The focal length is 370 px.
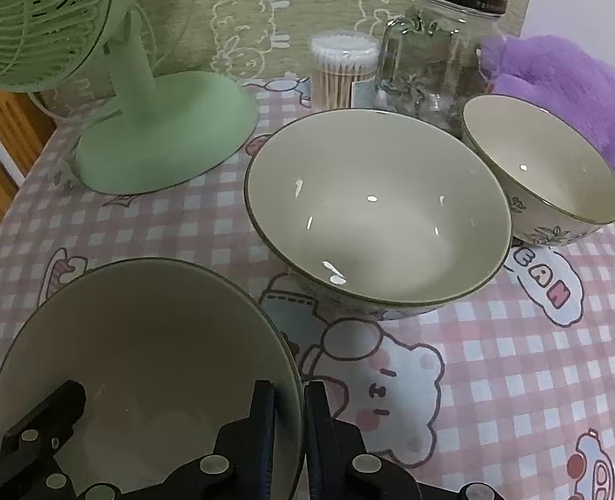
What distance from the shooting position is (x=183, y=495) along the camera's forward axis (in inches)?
2.31

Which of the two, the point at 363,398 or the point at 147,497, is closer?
the point at 147,497

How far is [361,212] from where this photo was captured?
21.2cm

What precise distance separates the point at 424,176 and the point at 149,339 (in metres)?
0.166

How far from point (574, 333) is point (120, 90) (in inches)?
15.08

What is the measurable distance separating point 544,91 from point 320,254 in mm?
281

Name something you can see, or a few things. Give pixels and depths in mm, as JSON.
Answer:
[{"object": "smaller bowl", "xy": [542, 167], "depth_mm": 234}, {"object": "purple plush", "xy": [568, 90], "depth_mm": 261}]

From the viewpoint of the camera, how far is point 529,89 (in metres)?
0.278

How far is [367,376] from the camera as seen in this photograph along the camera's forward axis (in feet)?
0.590

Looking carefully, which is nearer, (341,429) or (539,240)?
(341,429)

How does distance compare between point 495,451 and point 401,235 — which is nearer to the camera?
point 495,451

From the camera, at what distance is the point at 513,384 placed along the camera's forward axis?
0.576 ft

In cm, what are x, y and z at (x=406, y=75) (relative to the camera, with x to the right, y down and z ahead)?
(8.1, -14.4, 26.8)

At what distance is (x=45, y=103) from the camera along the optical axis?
356 mm

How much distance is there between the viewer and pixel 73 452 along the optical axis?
0.385ft

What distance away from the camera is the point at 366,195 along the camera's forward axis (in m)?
0.210

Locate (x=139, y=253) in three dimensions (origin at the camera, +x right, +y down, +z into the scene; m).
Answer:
(-0.111, 0.000, 0.226)

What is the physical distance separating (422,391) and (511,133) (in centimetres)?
19.5
